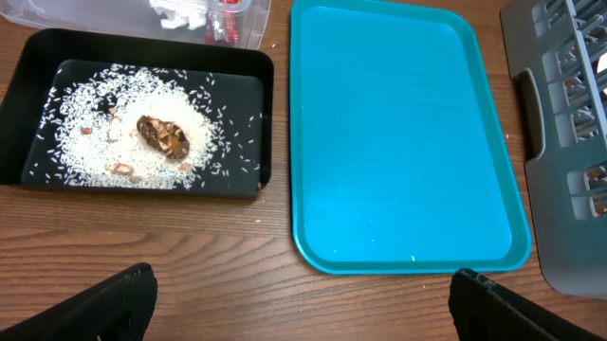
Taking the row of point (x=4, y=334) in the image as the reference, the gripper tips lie above it.
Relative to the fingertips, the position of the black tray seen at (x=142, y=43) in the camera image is higher.
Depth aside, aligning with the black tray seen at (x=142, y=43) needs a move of 0.189 meters left and 0.049 meters up.
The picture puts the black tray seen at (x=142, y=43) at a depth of 0.358 meters.
